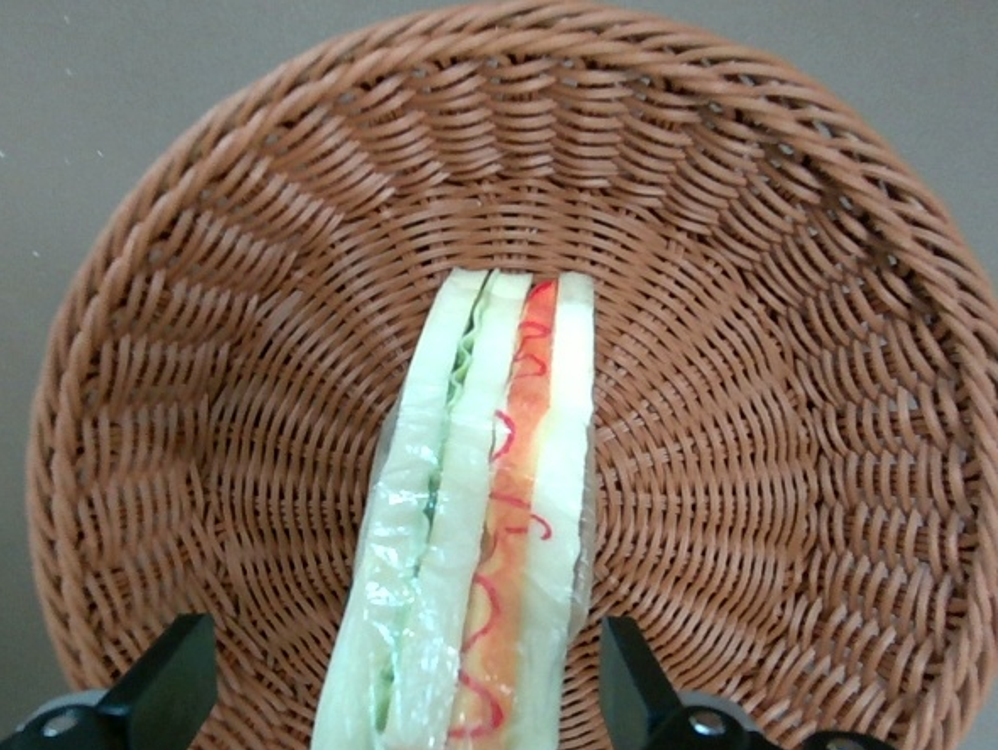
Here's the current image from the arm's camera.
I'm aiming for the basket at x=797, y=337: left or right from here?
right
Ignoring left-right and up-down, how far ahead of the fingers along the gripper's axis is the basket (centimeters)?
6.8 cm
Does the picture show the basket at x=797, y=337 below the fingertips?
no
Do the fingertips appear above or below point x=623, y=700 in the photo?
above
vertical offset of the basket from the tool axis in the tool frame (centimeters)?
6.8 cm up
